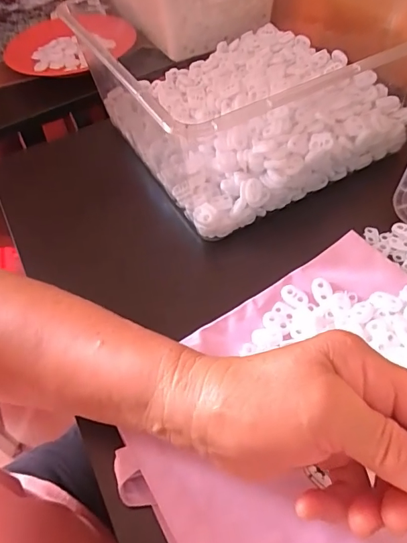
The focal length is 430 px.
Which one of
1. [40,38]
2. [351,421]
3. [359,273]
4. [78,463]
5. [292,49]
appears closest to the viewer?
[351,421]

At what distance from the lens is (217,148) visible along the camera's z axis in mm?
404

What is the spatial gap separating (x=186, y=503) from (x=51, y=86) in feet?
1.811

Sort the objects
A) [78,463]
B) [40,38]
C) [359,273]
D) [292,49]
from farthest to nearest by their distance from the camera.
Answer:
[40,38]
[292,49]
[78,463]
[359,273]

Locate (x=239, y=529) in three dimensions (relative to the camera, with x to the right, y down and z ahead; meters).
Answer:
(0.019, 0.139, 0.255)

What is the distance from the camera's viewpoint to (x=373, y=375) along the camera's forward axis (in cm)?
20.8

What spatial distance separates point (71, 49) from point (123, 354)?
1.846ft

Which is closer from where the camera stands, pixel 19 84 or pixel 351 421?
pixel 351 421

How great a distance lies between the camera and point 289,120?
1.306ft

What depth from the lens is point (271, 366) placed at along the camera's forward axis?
21.1cm

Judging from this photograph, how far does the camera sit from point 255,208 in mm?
386

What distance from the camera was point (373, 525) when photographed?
0.694 ft

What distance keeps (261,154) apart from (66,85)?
0.359 meters

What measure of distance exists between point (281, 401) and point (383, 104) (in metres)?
0.363

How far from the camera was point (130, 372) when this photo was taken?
9.49 inches

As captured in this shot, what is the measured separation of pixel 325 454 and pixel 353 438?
0.015 metres

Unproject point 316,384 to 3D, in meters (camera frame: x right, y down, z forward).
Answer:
(0.049, 0.049, 0.198)

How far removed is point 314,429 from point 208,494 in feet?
0.336

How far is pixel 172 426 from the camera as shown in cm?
23.1

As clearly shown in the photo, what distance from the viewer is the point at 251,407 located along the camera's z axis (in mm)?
205

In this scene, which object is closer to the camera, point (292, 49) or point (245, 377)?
point (245, 377)

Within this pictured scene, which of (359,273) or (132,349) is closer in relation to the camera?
(132,349)

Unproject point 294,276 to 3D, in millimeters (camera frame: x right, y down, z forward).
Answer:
(75, 3, 364)
